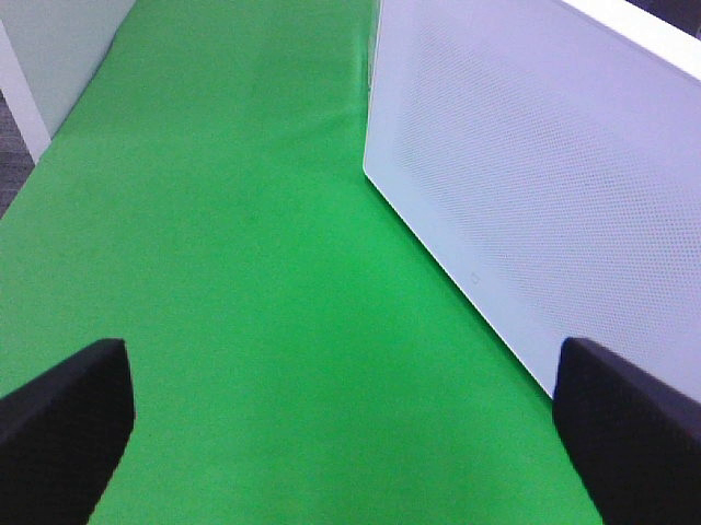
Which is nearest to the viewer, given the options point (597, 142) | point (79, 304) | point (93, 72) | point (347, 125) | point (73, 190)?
point (597, 142)

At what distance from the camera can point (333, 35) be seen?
66.9cm

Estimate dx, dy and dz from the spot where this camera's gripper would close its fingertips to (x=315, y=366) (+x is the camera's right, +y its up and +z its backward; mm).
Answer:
(-23, -59, -260)

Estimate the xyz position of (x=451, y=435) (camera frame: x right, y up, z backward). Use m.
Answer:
(0.067, -0.128, -0.352)

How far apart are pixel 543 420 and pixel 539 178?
0.540 ft

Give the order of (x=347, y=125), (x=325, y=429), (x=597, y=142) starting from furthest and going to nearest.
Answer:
(x=347, y=125) > (x=325, y=429) > (x=597, y=142)

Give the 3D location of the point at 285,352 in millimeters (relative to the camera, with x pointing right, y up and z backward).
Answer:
(-45, -82, -388)

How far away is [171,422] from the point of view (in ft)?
1.161

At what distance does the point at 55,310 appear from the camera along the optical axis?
40.8 centimetres

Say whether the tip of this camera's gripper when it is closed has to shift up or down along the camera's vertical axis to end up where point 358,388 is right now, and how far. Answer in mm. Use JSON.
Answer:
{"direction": "down", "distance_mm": 71}

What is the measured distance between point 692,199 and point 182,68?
1.777 feet

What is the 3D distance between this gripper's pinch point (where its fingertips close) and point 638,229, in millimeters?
198

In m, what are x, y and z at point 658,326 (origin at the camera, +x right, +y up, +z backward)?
(0.152, -0.043, -0.267)

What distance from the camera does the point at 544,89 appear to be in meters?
0.280

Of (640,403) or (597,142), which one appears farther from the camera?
(597,142)

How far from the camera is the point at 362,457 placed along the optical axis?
342mm

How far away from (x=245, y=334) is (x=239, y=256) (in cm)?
7.4

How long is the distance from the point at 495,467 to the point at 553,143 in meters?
0.201

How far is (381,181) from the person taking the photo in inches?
18.60

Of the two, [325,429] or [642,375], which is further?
[325,429]

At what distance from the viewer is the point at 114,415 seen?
11.1 cm

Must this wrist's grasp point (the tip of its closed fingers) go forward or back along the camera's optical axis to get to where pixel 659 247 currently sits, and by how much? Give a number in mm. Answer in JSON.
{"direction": "forward", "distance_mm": 131}

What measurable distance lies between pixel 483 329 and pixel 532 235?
10.6 cm

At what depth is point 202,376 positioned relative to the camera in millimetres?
375

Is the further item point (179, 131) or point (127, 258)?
point (179, 131)

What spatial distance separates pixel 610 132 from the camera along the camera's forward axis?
0.834 ft

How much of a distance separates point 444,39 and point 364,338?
0.211 m
